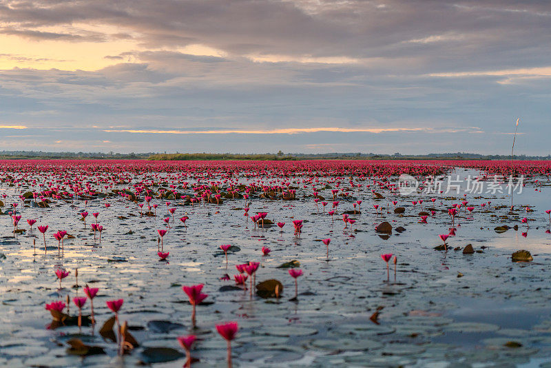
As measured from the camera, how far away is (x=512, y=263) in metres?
7.68

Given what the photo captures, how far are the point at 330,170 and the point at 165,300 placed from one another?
125 ft

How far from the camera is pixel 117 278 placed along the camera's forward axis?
262 inches

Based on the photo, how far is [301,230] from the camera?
37.4 ft

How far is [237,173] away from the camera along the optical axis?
41.5 meters

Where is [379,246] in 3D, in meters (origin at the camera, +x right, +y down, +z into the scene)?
(1.99, 1.19, 9.38)

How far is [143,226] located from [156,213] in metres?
2.80

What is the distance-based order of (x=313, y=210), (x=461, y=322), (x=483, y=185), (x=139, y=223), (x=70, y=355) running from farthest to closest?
(x=483, y=185) > (x=313, y=210) > (x=139, y=223) > (x=461, y=322) > (x=70, y=355)

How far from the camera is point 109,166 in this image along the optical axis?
5397cm

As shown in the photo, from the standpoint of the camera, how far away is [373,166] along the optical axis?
4847cm

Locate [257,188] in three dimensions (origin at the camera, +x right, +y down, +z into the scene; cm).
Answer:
(-90, 22, 2416)

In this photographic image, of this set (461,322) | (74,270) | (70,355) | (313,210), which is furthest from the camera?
(313,210)

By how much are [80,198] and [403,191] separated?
47.0 ft

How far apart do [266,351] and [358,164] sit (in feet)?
177

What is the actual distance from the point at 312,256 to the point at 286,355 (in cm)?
439

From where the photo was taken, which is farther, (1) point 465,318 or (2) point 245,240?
(2) point 245,240

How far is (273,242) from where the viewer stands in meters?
9.74

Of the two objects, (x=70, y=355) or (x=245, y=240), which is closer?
(x=70, y=355)

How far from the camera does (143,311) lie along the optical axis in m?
5.20

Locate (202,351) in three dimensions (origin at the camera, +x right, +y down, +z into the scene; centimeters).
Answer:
(-61, 141, 411)

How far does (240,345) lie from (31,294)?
3.06m

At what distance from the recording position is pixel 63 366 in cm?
381

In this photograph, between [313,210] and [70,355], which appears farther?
[313,210]
